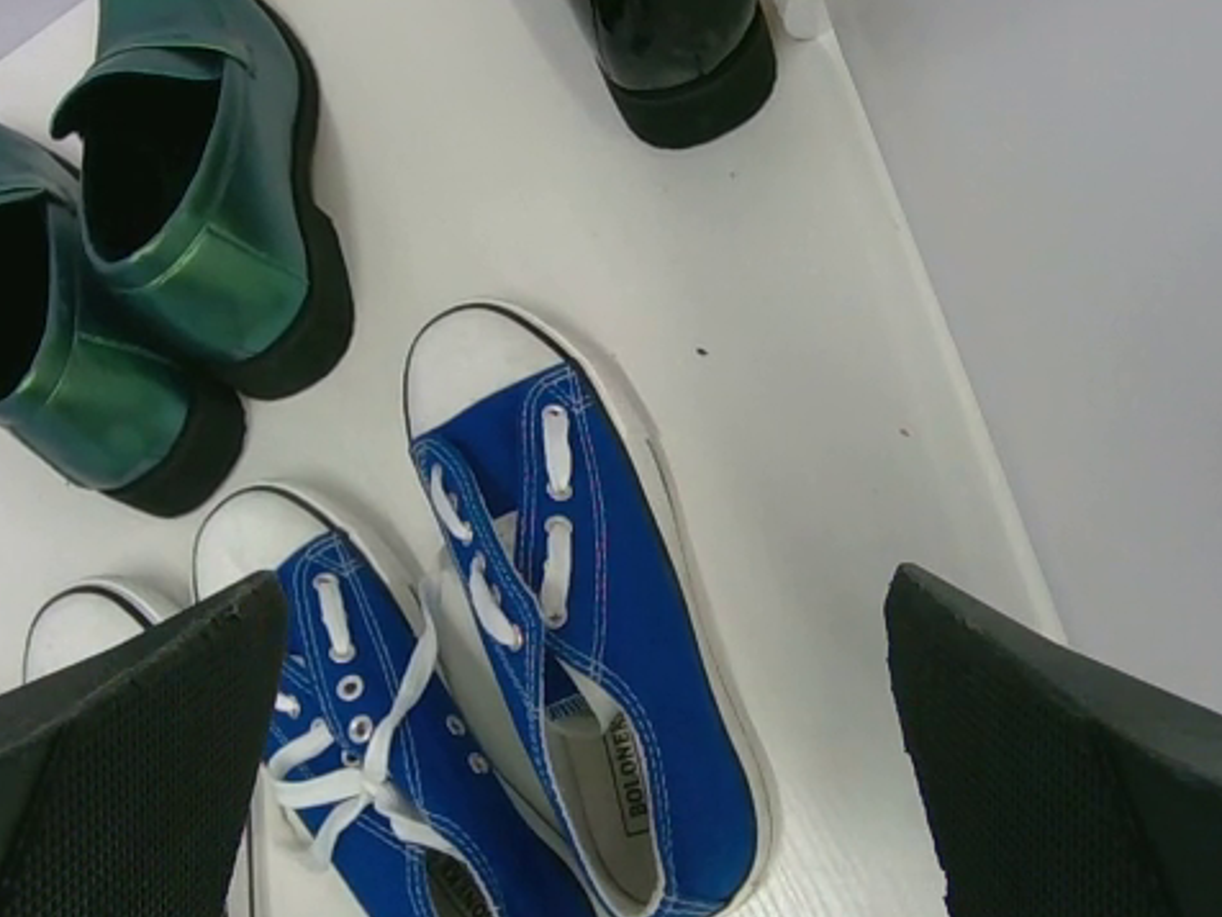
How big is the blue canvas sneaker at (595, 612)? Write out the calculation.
True size ≈ 24.1 cm
Opposite edges: (478, 303), (711, 915)
Size in pixels = sqrt((711 - 478)^2 + (915 - 303)^2) = 655 px
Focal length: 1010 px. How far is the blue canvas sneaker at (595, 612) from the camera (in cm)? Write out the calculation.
Distance from the camera = focal length * true size / size in pixels = 1010 * 24.1 / 655 = 37.2 cm
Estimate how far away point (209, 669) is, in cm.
11.9
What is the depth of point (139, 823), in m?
0.101
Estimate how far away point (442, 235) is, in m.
0.475
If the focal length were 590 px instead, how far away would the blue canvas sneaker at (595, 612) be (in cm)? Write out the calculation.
Distance from the camera = focal length * true size / size in pixels = 590 * 24.1 / 655 = 21.7 cm
